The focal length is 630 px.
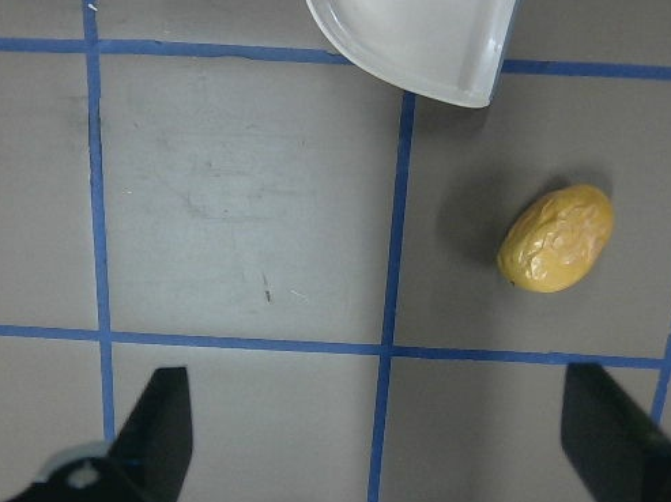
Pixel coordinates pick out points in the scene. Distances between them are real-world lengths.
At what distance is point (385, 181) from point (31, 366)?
331 millimetres

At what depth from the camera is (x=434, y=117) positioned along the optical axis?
1.572 ft

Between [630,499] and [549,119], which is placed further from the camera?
[549,119]

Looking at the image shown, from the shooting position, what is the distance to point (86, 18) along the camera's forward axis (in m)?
0.460

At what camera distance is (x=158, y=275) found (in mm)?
504

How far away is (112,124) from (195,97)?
2.65 inches

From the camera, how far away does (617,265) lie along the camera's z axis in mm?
505

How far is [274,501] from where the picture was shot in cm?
55.0

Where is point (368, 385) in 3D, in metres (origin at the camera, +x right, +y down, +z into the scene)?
(0.027, 0.112, 0.527)

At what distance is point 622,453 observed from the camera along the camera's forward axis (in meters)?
0.115

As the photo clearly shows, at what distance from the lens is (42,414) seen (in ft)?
1.745

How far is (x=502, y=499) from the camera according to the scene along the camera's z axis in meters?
0.548

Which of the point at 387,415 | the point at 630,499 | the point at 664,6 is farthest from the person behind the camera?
the point at 387,415

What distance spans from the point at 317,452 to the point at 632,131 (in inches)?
14.25

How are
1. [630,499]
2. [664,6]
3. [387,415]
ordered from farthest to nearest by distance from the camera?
[387,415] → [664,6] → [630,499]

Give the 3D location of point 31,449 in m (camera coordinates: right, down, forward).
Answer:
(-0.260, 0.171, 0.538)

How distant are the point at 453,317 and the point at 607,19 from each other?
0.832ft

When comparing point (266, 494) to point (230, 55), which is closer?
point (230, 55)

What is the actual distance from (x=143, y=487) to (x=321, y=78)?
406 mm

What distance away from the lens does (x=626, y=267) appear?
50.6 centimetres

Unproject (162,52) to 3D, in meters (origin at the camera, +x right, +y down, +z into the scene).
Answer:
(-0.130, -0.149, 0.466)

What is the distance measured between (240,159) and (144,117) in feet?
0.258
